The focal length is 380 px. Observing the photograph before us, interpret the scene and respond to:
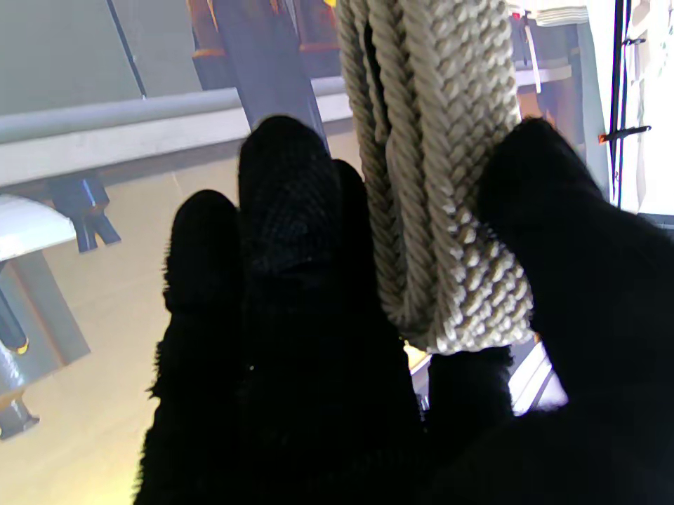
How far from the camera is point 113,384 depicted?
0.32 metres

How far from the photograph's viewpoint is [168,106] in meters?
0.34

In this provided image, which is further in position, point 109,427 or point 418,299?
point 109,427

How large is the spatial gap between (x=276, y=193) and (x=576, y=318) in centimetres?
5.6

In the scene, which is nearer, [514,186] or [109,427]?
[514,186]

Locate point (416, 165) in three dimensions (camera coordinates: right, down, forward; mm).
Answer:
(18, -20, 85)

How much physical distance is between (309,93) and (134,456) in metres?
0.38

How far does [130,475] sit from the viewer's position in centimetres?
33.4

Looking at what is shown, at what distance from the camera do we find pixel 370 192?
94 millimetres

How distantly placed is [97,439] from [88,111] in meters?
0.26

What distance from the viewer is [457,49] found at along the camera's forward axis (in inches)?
3.26

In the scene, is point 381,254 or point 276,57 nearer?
point 381,254

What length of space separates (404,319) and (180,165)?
0.31 m

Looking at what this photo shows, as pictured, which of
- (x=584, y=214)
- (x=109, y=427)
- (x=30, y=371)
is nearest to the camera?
(x=584, y=214)

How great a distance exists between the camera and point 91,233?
1.010ft

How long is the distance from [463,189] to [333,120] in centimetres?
38.7

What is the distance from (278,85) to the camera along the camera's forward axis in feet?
1.31

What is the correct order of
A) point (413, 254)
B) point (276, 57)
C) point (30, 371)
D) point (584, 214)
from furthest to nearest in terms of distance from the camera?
1. point (276, 57)
2. point (30, 371)
3. point (413, 254)
4. point (584, 214)

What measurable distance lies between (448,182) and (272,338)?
0.05m

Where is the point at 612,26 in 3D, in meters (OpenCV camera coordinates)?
(0.768, -0.632, 1.004)

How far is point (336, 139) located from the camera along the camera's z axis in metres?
0.45

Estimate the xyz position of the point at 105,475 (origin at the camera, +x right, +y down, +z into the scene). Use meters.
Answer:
(-0.187, 0.181, 0.322)

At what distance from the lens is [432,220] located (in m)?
0.08
